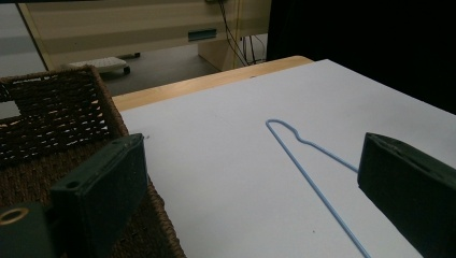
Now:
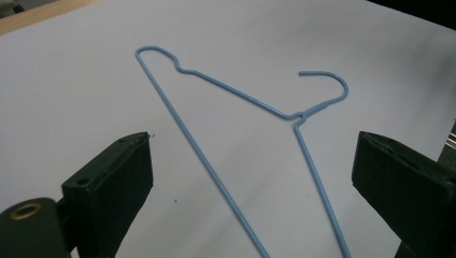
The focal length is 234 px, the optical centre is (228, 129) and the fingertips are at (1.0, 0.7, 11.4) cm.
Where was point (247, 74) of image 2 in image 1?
[350, 151]
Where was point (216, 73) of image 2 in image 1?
[327, 146]
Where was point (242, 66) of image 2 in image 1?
[345, 144]
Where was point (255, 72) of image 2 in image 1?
[356, 150]
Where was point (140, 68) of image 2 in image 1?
[271, 134]
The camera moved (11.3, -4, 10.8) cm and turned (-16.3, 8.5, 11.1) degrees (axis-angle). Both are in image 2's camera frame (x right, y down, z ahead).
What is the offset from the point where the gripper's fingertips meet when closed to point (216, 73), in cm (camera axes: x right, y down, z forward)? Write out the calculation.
Same point in image 1: (327, 146)
Lens distortion: small
Without the rotation = (327, 146) rotated by (16.3, -8.5, -11.1) degrees = (286, 64)
Parallax in x = 286 - 216 = 70 px
Pixels from centre = 286 - 228 = 58 px
Depth = (focal length * move right - pixels from centre * move ahead) / parallax = (234 * 11.3 - 58 * 10.8) / 70 = (2644.2 - 626.4) / 70 = 2017.8 / 70 = 28.8 cm
Right of the camera = (x - centre x) * depth / focal length = (216 - 228) * 28.8 / 234 = -1.5 cm
Down from the camera = (y - centre y) * depth / focal length = (73 - 129) * 28.8 / 234 = -6.9 cm
From the fingertips = (right, down, depth) - fingertips = (-1.5, -6.9, 28.8) - (1.0, 0.7, 11.4) = (-2.5, -7.6, 17.4) cm
Would closing now pinch that exact spot? no
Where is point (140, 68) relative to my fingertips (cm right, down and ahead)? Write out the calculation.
Same point in image 1: (271, 134)
Lens distortion: small
Without the rotation = (271, 134) rotated by (16.3, -8.5, -11.1) degrees = (230, 61)
Parallax in x = 230 - 140 = 90 px
Pixels from centre = 230 - 228 = 2 px
Depth = (focal length * move right - pixels from centre * move ahead) / parallax = (234 * 11.3 - 2 * 10.8) / 90 = (2644.2 - 21.6) / 90 = 2622.6 / 90 = 29.1 cm
Right of the camera = (x - centre x) * depth / focal length = (140 - 228) * 29.1 / 234 = -10.9 cm
Down from the camera = (y - centre y) * depth / focal length = (68 - 129) * 29.1 / 234 = -7.6 cm
From the fingertips = (right, down, depth) - fingertips = (-10.9, -7.6, 29.1) - (1.0, 0.7, 11.4) = (-11.9, -8.3, 17.7) cm
Would closing now pinch that exact spot? no
